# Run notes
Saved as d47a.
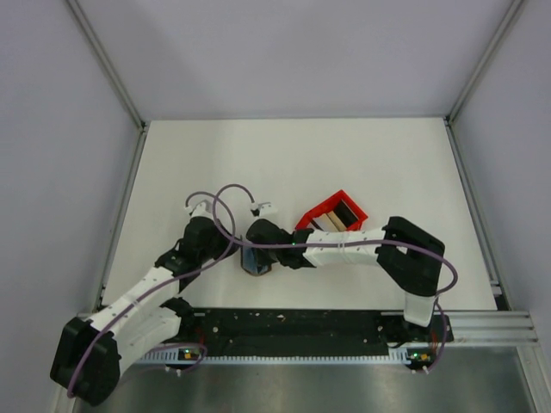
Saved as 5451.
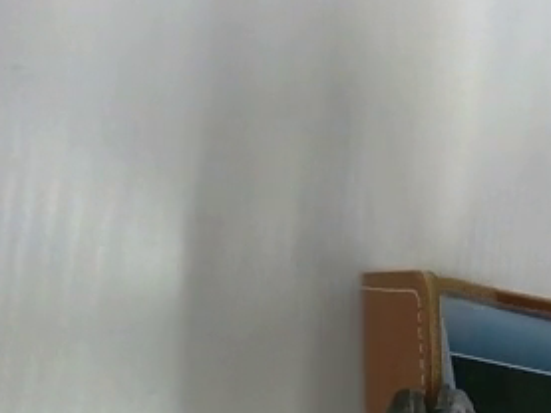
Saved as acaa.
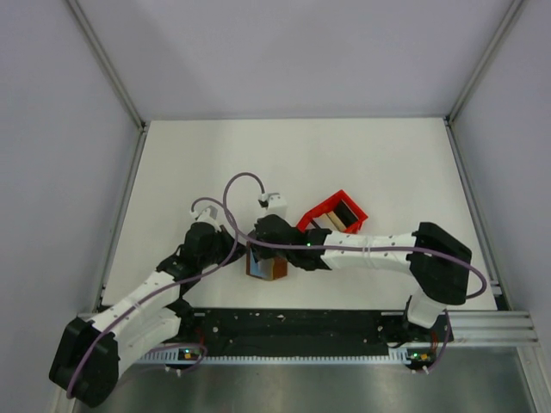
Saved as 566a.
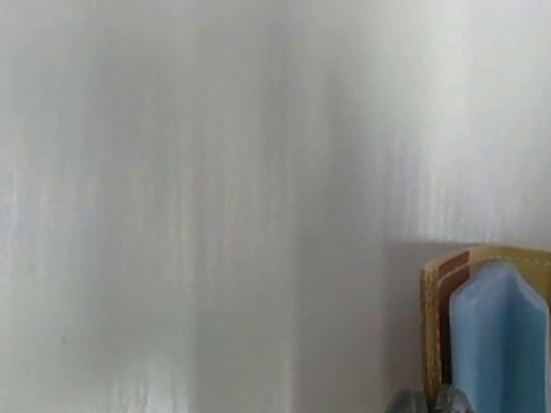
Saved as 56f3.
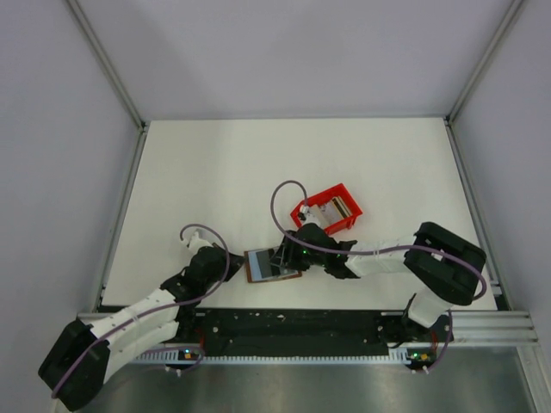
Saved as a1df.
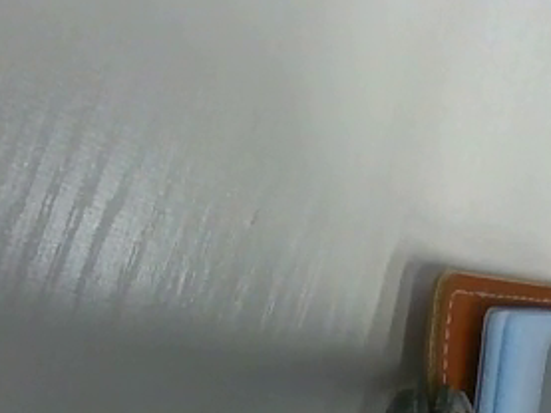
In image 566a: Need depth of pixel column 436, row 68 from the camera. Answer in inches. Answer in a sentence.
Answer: The camera is 7.7 inches from pixel column 436, row 68.
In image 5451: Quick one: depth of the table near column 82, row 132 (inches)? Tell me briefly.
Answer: Roughly 6.8 inches from the viewpoint.
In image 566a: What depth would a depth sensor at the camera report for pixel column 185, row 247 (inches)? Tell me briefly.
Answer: About 6.7 inches.
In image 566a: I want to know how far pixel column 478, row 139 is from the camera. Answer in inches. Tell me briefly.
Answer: Roughly 8.1 inches from the viewpoint.
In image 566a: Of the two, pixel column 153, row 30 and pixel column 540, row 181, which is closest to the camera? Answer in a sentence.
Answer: I'd say pixel column 153, row 30.
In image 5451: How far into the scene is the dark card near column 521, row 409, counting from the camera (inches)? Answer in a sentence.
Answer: I'd say 6.6 inches.
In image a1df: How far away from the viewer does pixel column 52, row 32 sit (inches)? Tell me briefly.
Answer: Around 4.2 inches.
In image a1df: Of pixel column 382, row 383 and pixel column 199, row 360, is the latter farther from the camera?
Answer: No
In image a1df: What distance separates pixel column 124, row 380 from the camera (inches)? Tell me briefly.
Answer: Depth: 4.6 inches.
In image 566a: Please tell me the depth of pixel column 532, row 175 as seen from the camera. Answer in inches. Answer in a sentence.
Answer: I'd say 8.5 inches.
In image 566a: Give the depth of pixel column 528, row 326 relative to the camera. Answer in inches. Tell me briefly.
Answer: 5.9 inches, roughly.
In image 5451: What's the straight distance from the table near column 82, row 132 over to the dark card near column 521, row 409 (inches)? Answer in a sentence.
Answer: I'd say 4.4 inches.
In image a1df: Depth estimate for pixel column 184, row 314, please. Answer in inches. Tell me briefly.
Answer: Maybe 4.8 inches.
